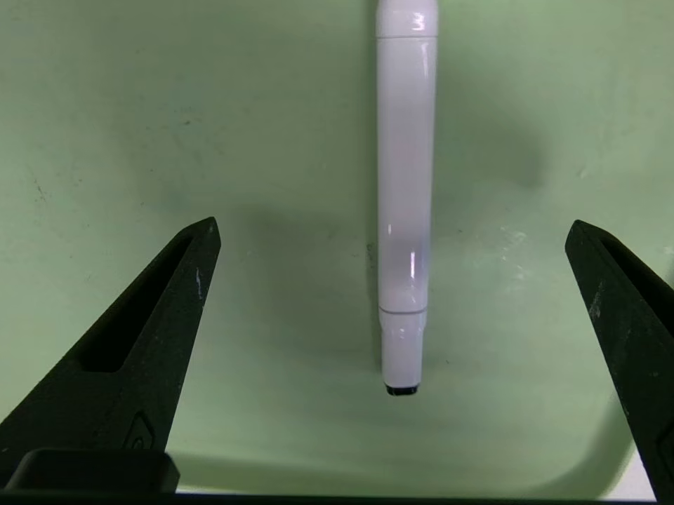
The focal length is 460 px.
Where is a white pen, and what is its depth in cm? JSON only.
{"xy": [406, 176], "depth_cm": 12.8}
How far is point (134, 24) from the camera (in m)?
0.128
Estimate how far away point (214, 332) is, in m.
0.171
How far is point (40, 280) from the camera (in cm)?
16.5
